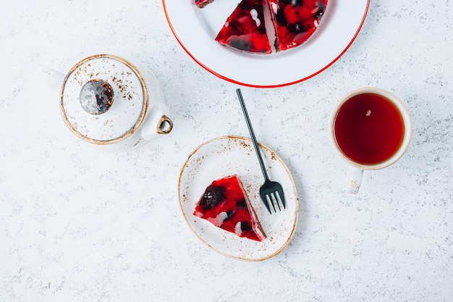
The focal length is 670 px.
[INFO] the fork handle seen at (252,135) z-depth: 79.8cm
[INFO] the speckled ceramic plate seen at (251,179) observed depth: 81.5cm
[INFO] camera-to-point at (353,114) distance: 77.2cm
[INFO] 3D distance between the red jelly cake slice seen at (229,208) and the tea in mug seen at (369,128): 18.8cm
